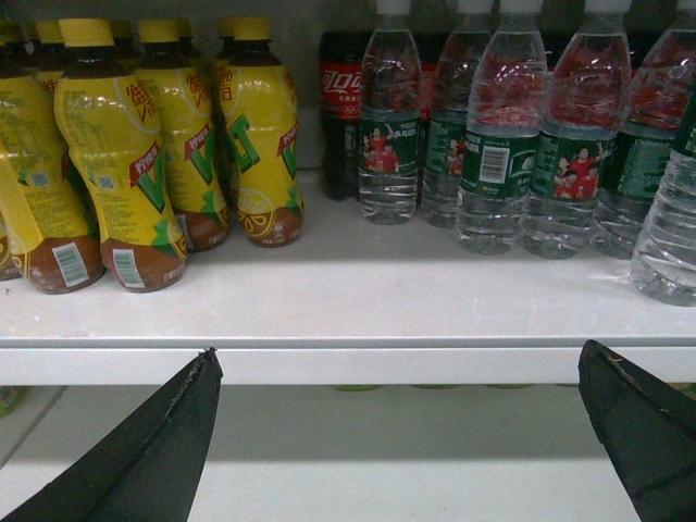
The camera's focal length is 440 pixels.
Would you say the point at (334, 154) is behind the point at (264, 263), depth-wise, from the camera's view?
yes
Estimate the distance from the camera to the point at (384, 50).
~41.0 centimeters
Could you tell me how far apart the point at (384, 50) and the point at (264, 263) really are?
~23.1 centimeters
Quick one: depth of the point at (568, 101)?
~35.4 centimeters
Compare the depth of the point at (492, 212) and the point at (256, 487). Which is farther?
the point at (256, 487)
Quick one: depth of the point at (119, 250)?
~34.6 centimeters
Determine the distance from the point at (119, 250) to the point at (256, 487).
~30.9 centimeters
